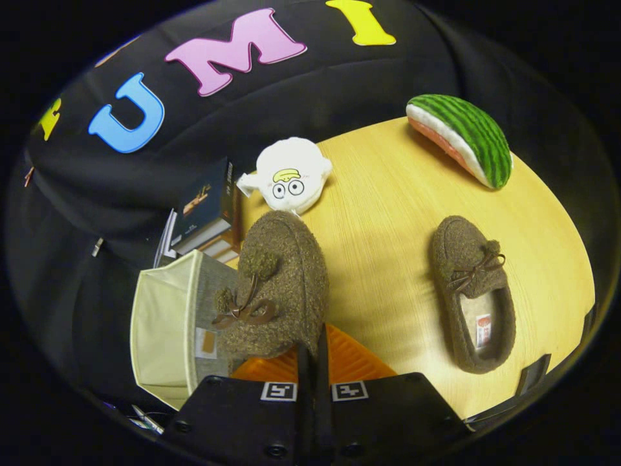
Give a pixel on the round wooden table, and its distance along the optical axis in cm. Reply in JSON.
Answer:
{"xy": [381, 213], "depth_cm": 35.6}

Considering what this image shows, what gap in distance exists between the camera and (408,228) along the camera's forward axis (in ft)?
1.046

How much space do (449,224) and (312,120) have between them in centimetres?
58.2

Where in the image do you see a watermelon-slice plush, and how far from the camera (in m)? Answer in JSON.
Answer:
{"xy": [461, 138], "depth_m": 0.255}

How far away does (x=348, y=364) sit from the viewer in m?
0.085

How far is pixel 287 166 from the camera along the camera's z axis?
1.262ft

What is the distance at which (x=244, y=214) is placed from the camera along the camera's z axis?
51.9 cm

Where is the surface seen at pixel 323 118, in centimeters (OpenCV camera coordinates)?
(4.1, -43.9, 60.9)

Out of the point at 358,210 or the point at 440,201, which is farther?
the point at 358,210

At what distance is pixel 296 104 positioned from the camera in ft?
1.816

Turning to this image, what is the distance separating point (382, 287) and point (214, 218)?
313 millimetres

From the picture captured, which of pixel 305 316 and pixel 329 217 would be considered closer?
pixel 305 316

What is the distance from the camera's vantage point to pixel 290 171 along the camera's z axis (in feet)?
1.251

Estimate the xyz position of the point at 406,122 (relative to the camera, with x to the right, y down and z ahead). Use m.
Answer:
(0.265, -0.359, 0.475)

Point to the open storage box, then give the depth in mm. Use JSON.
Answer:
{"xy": [165, 327], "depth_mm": 274}

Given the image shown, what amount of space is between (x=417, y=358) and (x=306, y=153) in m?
0.447

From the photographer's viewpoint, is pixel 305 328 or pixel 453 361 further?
pixel 453 361

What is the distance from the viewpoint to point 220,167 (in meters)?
0.490

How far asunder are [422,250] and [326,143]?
441 millimetres

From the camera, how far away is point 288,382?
0.233 ft

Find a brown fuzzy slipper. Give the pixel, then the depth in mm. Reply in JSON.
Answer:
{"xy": [278, 285], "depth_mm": 130}
